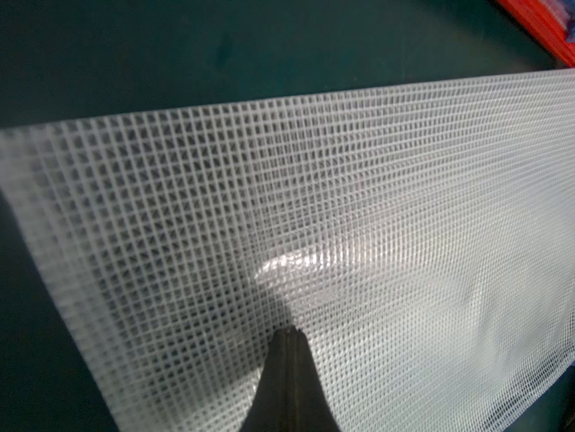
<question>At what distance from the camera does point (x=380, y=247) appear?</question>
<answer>Close to 0.102 meters.</answer>
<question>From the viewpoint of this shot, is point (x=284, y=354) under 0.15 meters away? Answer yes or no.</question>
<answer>Yes</answer>
